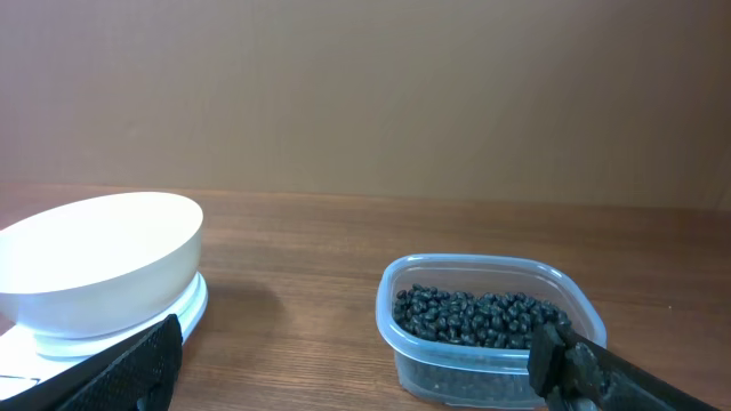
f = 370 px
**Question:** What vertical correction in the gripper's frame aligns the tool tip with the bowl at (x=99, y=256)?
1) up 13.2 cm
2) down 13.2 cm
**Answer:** 2

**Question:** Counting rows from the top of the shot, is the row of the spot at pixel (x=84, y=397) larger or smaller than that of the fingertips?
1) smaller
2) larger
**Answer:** 2

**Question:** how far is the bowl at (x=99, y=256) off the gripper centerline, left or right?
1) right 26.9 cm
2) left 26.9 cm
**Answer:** 2

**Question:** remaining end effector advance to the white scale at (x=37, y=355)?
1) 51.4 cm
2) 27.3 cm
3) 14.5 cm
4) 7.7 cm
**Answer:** 3

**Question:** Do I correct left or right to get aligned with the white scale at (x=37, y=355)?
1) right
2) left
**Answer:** 2

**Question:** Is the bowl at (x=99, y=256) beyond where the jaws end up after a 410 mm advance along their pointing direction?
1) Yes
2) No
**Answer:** 2

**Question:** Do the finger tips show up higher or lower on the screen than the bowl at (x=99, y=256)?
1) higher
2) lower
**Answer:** 2

